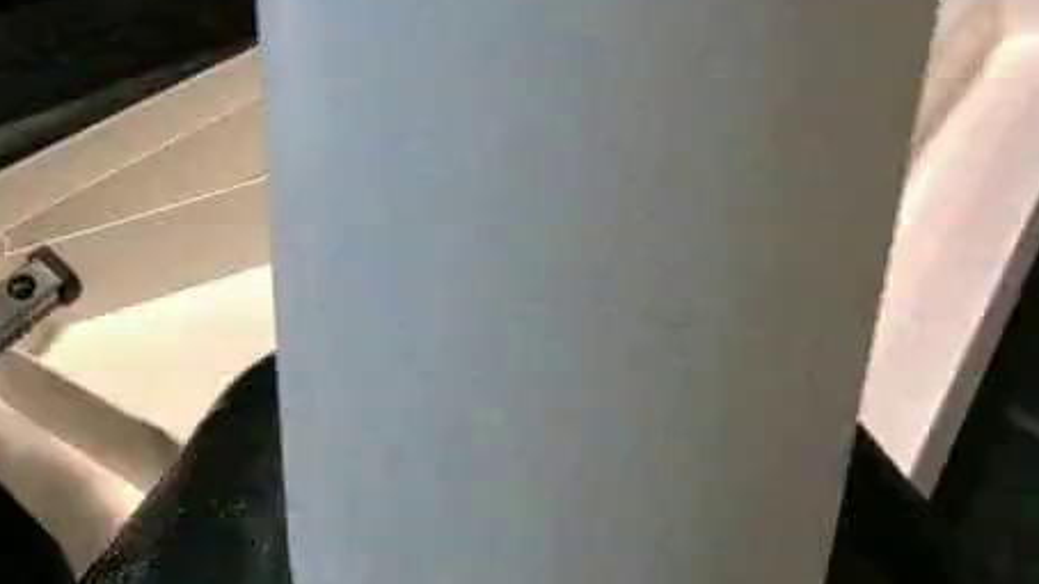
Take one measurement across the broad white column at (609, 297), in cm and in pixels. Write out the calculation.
Actual span ~ 4.2 cm
Edges: (275, 297), (877, 297)
Apparent span = 877 - 275 = 602 px
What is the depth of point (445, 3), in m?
0.05
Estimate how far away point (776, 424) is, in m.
0.06
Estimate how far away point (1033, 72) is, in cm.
33.4
